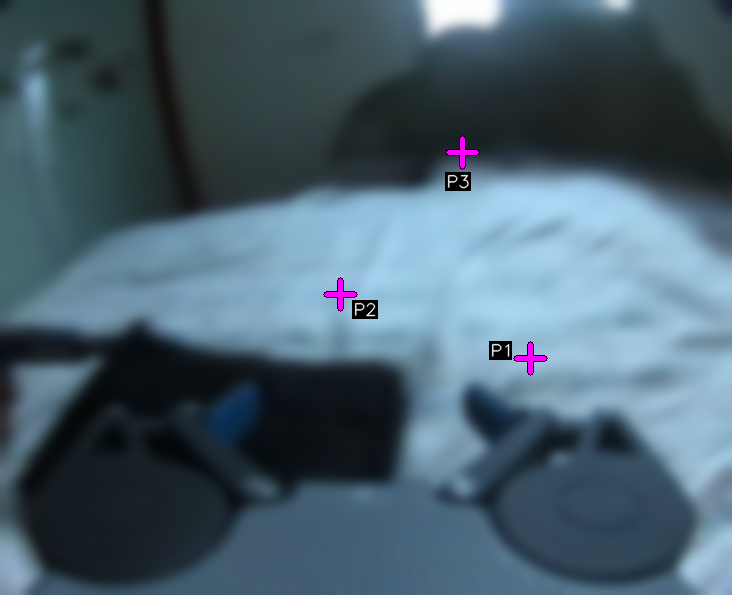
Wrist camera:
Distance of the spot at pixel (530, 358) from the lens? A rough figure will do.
8 inches

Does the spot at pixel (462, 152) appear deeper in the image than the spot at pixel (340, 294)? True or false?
True

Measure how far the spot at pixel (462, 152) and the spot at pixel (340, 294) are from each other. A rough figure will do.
40 inches

